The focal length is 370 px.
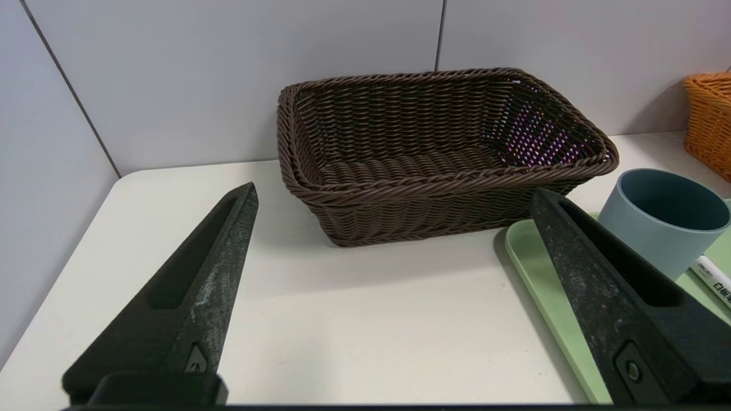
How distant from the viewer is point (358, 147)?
0.458 metres

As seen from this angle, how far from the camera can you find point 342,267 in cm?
35.2

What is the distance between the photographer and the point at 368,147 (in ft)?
1.508

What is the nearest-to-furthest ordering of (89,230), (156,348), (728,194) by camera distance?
(156,348)
(89,230)
(728,194)

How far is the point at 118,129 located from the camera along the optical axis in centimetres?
42.8

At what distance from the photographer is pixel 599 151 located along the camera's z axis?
328mm

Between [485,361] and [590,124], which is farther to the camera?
[590,124]

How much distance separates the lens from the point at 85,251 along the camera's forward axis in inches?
14.55

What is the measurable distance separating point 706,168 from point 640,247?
33.5cm

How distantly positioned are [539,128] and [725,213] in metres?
0.188

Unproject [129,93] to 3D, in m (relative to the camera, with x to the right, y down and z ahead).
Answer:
(-0.258, -0.123, 0.402)

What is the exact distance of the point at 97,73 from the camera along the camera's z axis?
15.11 inches

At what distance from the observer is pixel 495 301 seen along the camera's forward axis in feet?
1.059

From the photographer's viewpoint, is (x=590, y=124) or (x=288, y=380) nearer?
(x=288, y=380)

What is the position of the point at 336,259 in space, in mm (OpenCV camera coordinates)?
(-28, 52, 359)

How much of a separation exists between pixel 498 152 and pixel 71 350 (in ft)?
1.569

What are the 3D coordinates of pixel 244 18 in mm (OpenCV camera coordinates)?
(-121, -187, 368)

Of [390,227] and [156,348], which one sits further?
[390,227]

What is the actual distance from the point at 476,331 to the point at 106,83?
44.5 centimetres

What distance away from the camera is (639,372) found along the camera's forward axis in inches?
2.89

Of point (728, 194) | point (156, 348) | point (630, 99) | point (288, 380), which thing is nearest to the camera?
point (156, 348)

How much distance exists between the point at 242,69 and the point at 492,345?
1.204 ft

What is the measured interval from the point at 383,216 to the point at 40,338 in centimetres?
30.0
